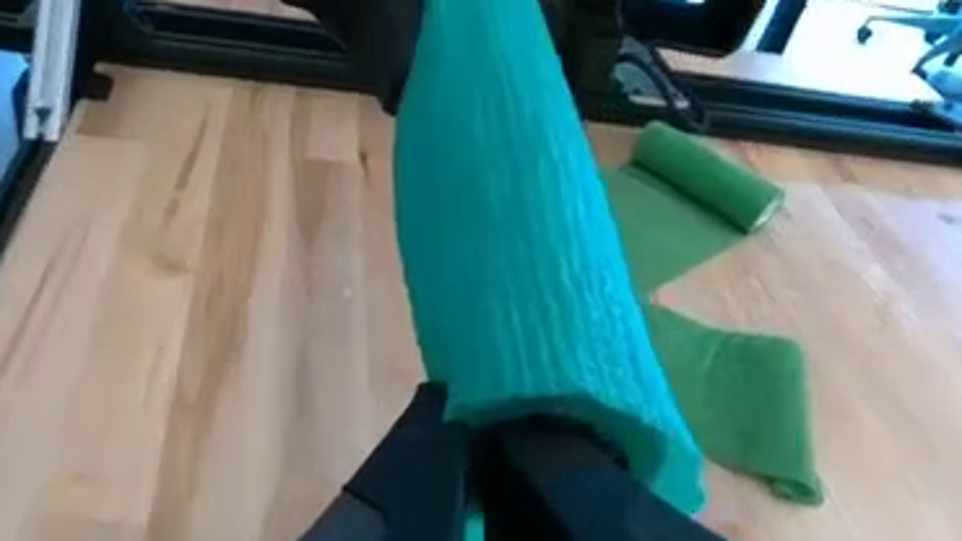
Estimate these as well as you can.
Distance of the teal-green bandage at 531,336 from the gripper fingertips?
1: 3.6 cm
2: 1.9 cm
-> 2
